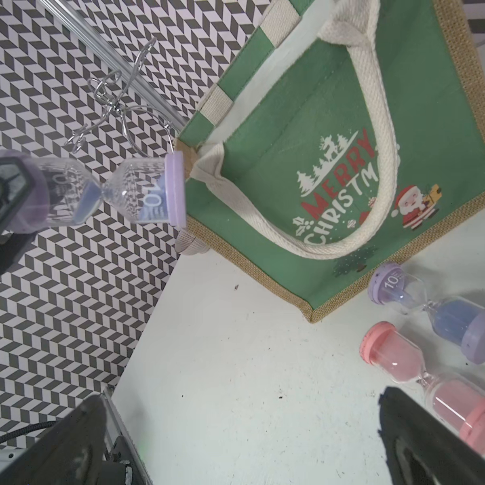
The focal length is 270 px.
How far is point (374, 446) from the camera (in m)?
0.243
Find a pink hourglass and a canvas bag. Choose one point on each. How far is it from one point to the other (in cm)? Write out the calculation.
Pink hourglass: pixel (479, 413), depth ≈ 17.9 cm
Canvas bag: pixel (298, 206), depth ≈ 23.7 cm
Gap across the image ≈ 17.2 cm
Depth gap = 23.7 - 17.9 = 5.8 cm
Distance = √(gap across the image² + depth gap²) = √(17.2² + 5.8²) = 18.2 cm
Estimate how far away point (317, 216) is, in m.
0.248
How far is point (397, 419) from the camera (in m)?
0.074
